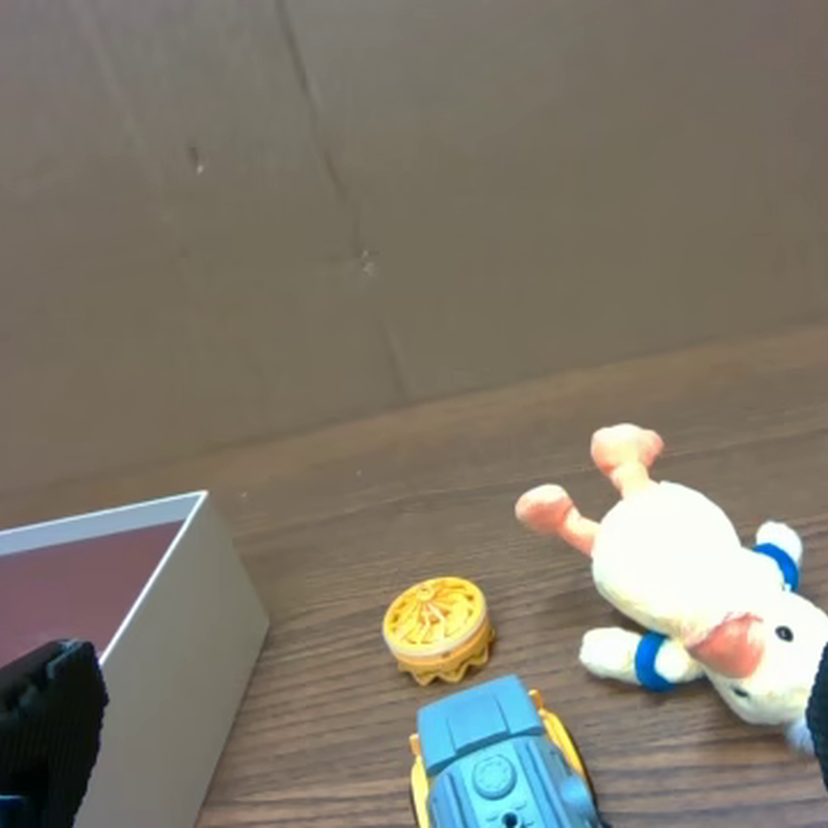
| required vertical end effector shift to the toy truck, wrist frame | 4.5 in down |
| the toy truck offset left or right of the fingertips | 0.6 in to the right |
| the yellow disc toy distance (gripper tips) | 10.5 in |
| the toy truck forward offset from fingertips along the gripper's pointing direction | 3.4 in |
